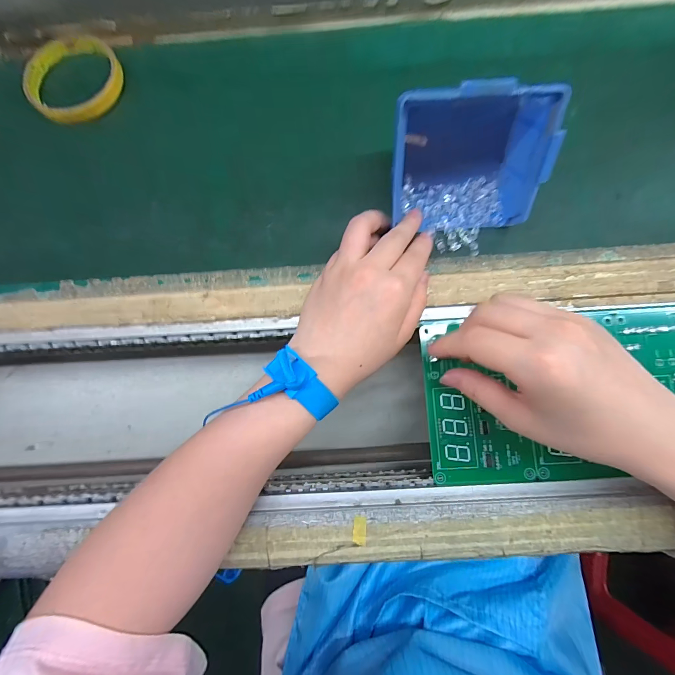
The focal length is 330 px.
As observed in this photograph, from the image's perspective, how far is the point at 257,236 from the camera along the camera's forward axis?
27.5 cm

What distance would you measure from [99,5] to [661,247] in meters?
0.506

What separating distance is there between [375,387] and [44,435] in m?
0.382

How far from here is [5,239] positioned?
0.917ft

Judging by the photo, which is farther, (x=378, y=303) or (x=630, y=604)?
(x=630, y=604)

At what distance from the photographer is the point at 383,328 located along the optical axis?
221 mm

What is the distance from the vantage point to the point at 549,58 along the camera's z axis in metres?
0.292

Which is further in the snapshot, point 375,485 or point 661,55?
point 661,55

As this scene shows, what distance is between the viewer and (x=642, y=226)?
0.267m

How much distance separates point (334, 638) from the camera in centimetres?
32.8

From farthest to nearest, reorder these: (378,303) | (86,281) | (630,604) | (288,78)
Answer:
(630,604) → (288,78) → (86,281) → (378,303)

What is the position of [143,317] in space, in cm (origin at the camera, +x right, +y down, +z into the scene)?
(-15.6, -1.6, 26.6)

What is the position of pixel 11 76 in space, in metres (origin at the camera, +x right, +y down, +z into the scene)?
(-0.304, -0.243, 0.309)

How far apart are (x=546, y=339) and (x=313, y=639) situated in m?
0.374

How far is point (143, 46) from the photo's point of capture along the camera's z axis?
12.16 inches

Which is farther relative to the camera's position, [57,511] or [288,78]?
[288,78]

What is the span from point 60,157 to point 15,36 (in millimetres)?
113

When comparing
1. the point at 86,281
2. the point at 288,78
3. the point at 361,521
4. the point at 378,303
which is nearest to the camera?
the point at 378,303

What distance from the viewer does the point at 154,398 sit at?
376 millimetres

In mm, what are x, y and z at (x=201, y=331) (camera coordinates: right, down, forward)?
(-112, -5, 273)

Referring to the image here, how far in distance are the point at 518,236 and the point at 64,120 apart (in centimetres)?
40.5

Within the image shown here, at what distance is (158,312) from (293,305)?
109 millimetres

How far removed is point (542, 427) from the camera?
0.188 metres
